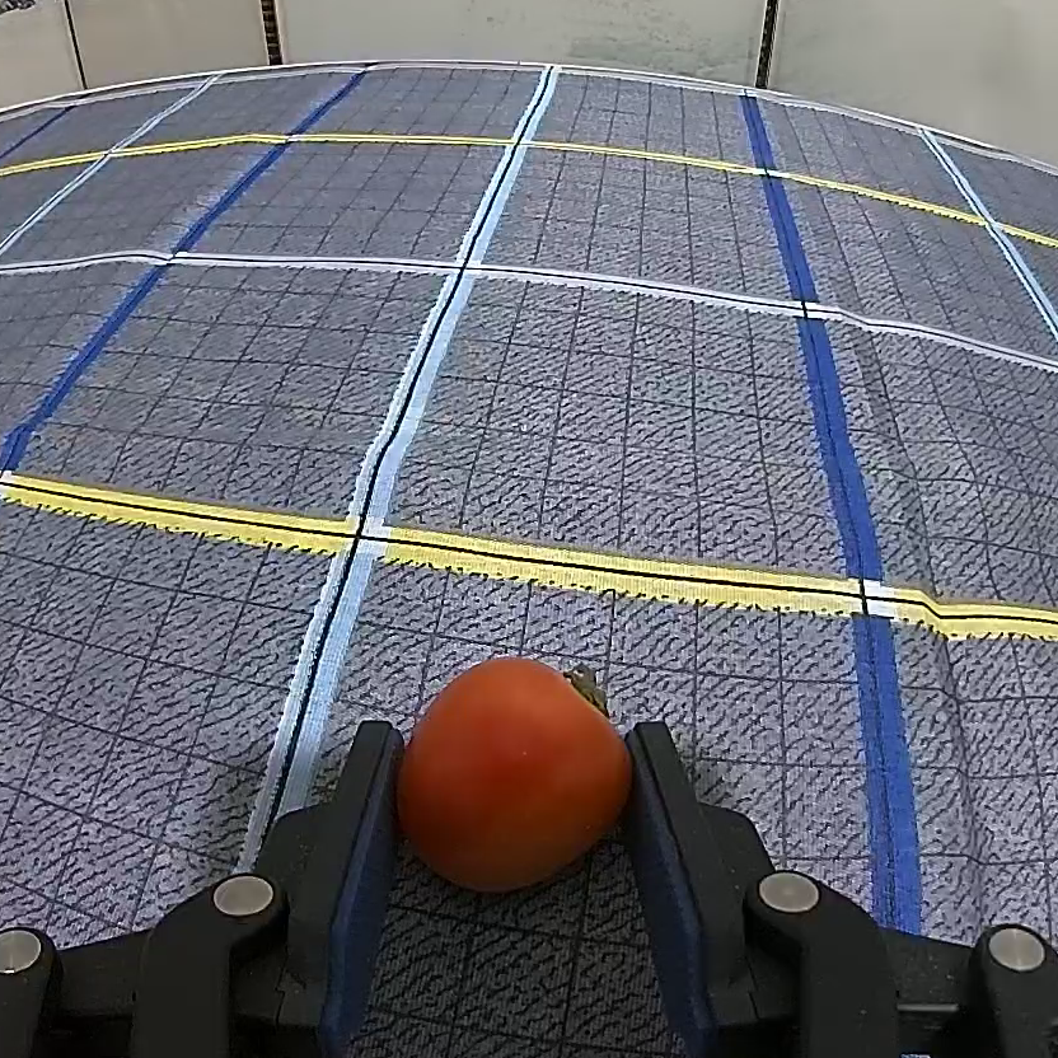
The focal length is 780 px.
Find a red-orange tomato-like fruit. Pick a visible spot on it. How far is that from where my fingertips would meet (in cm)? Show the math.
Where the fingertips would meet: at (512, 763), depth ~ 12.9 cm
Red-orange tomato-like fruit: at (515, 771), depth ~ 9.9 cm
Forward = object depth - fingertip depth = 9.9 - 12.9 = -3.0 cm
Right of the fingertips ~ 0.0 cm
Down from the fingertips ~ -0.8 cm
Distance = sqrt(forward**2 + right**2 + down**2) = sqrt((-3.0)**2 + 0.0**2 + (-0.8)**2) = 3.1 cm
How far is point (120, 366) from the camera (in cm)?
19.8
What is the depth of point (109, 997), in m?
0.064
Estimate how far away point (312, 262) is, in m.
0.229
